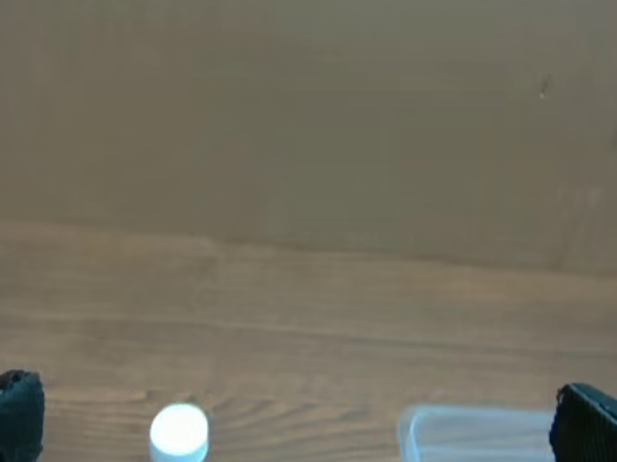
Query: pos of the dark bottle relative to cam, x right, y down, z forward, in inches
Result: (-2.3, 4.4, 10.6)
